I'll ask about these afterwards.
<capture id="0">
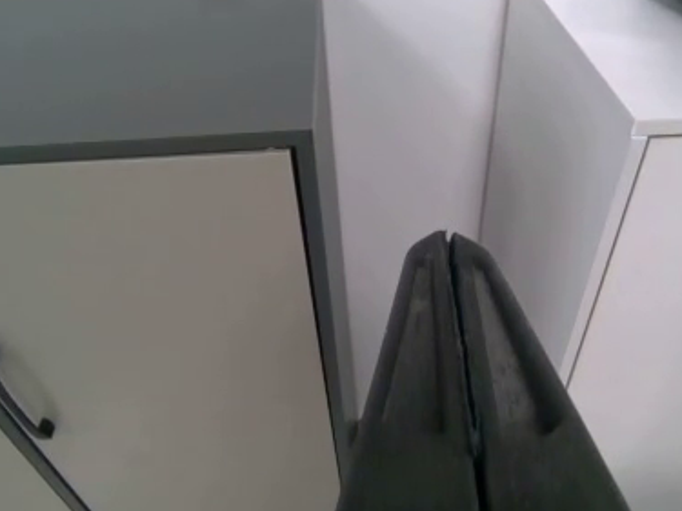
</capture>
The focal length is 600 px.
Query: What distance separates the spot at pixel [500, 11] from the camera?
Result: 491 mm.
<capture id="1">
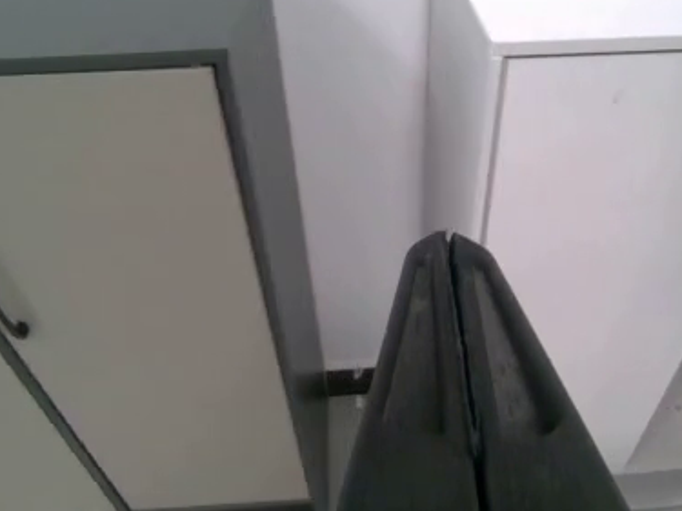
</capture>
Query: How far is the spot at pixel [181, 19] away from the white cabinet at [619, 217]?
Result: 342 mm.
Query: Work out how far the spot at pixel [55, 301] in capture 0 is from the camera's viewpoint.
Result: 355 mm.
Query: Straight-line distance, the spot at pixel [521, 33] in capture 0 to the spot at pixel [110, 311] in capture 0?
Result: 353 mm.
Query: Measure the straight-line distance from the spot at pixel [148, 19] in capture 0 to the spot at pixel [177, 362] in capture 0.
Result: 225 mm.
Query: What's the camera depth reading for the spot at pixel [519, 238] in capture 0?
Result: 492 mm.
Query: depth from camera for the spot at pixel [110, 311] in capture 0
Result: 363 mm.
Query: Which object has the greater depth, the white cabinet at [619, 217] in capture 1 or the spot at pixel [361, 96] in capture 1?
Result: The spot at pixel [361, 96] in capture 1.
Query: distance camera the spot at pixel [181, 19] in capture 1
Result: 400 mm.
